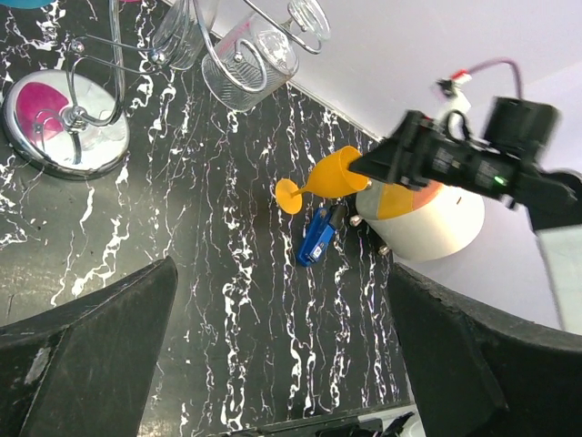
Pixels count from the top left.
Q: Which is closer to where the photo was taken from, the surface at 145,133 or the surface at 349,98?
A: surface at 145,133
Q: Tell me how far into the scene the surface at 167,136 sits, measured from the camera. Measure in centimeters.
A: 56.8
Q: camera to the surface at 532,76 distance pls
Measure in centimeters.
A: 85.4
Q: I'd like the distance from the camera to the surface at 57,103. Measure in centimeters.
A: 43.8
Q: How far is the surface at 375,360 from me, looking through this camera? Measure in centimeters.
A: 79.3
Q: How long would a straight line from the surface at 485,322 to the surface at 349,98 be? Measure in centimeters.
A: 93.3
